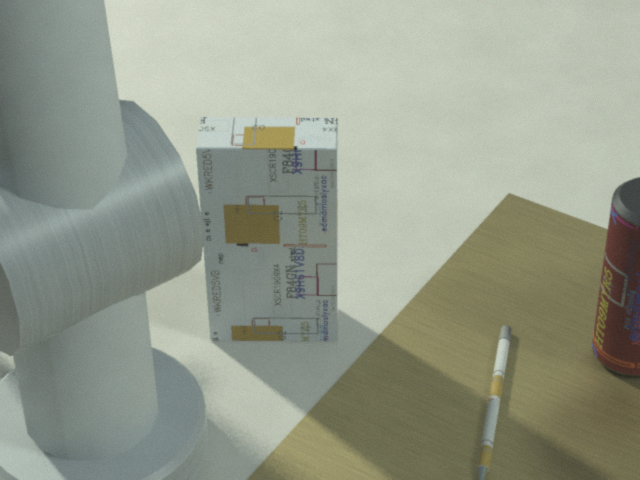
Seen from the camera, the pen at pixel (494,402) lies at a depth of 101.0cm.
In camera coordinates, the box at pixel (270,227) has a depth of 100.5cm.
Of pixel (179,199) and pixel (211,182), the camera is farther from pixel (211,182).
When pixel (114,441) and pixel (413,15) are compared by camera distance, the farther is pixel (413,15).
